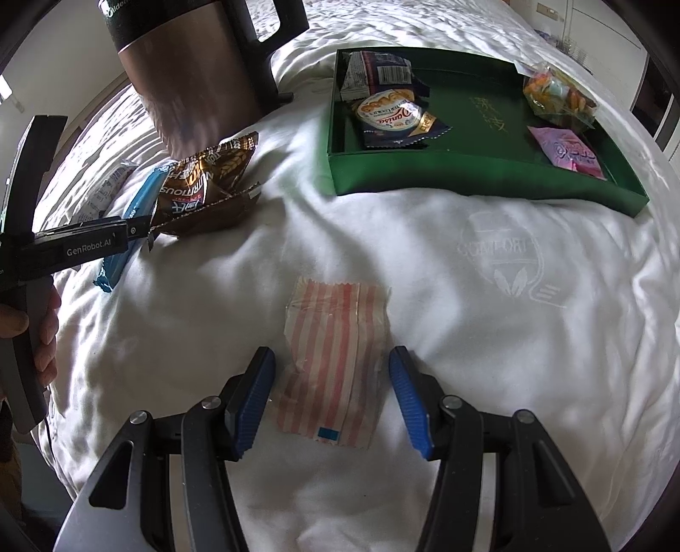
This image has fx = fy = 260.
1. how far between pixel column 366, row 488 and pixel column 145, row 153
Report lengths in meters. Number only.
0.397
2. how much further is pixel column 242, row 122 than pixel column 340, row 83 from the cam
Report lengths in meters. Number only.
0.032
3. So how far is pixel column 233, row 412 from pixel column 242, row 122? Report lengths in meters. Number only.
0.263
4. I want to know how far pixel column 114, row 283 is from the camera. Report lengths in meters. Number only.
0.164
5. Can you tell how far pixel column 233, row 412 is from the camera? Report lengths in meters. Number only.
0.068
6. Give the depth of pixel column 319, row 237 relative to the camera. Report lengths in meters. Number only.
0.142
